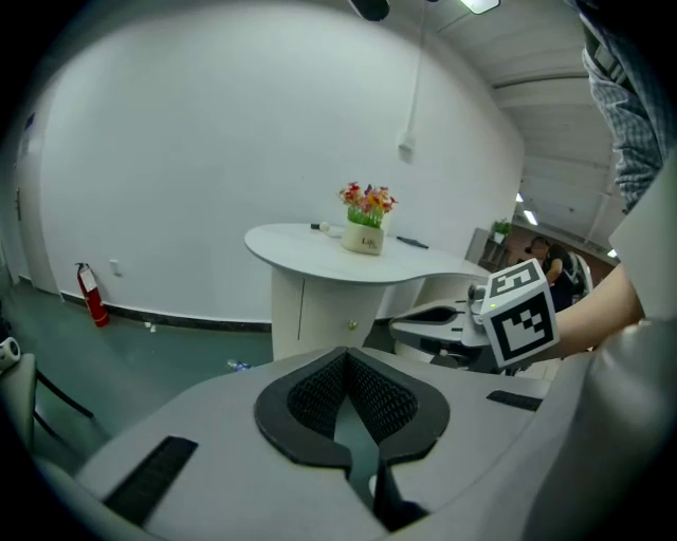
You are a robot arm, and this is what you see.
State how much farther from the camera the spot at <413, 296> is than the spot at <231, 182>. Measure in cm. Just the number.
66.8
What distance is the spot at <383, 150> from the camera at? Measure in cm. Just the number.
73.5
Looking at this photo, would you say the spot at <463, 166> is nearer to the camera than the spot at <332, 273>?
no
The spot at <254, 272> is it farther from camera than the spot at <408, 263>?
yes
